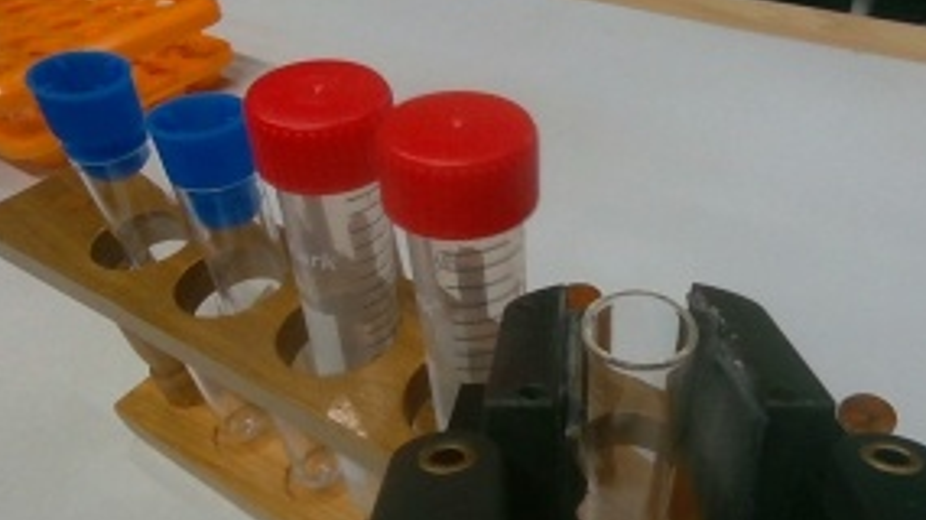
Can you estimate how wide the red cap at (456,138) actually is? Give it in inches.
0.8 inches

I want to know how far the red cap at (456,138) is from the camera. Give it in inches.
3.4 inches

